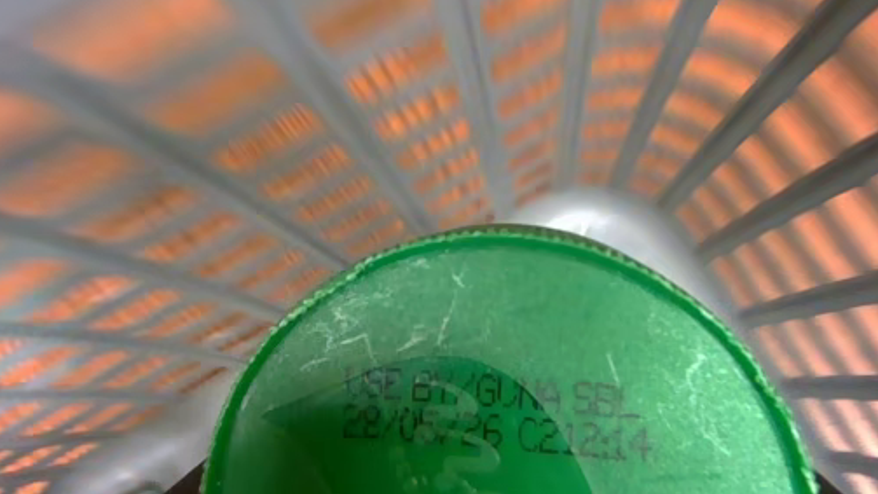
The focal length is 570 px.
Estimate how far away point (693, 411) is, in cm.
6.6
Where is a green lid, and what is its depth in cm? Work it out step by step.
Position in the image: (501, 407)
Edge pixels: (231, 394), (774, 395)
Apparent span = √((774 − 231)² + (395 − 394)²) = 543 px
True span ≈ 6.5 cm
Distance = focal length × true span ÷ apparent span = 570 × 6.5 ÷ 543 = 6.8 cm
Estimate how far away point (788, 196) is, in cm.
19.7
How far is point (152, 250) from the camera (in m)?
0.17
